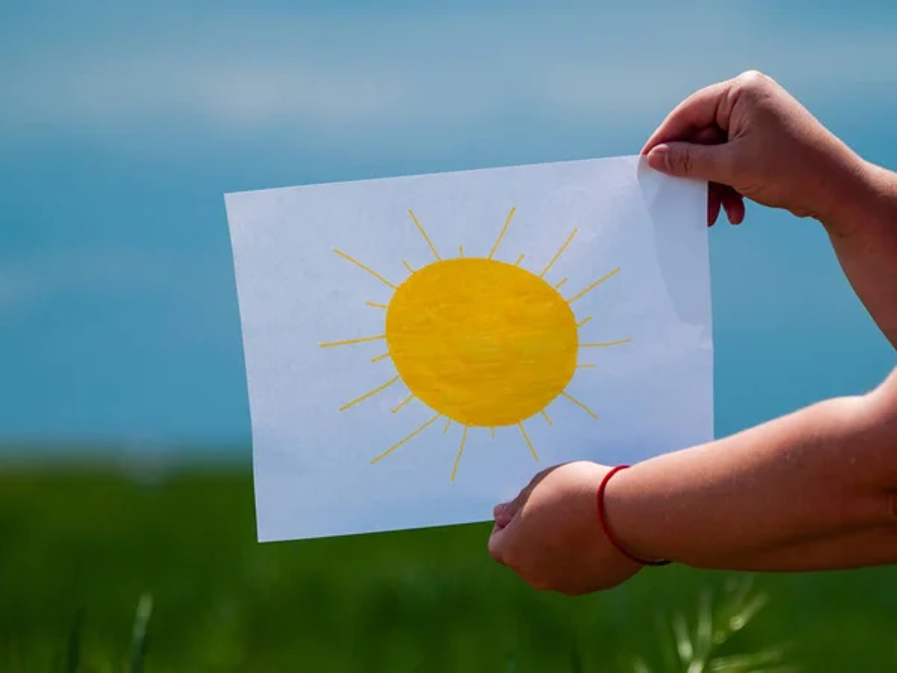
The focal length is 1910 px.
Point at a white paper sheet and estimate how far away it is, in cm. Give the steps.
Position in the image: (464, 337)
Opposite edges: (248, 391), (706, 278)
Size in pixels = √((706 - 248)² + (391 - 278)²) = 472 px
Actual size ≈ 29.5 cm
Depth = focal length · actual size / size in pixels = 1910 · 29.5 / 472 = 119.4 cm
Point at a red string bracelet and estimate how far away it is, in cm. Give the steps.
Position in the image: (607, 525)
Opposite edges: (601, 480), (637, 563)
Size in pixels = √((637 - 601)² + (563 - 480)²) = 90 px
Actual size ≈ 5.2 cm
Depth = focal length · actual size / size in pixels = 1910 · 5.2 / 90 = 110.4 cm
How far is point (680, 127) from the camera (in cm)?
119.5
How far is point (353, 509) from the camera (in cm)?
119.6
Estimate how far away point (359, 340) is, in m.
1.193
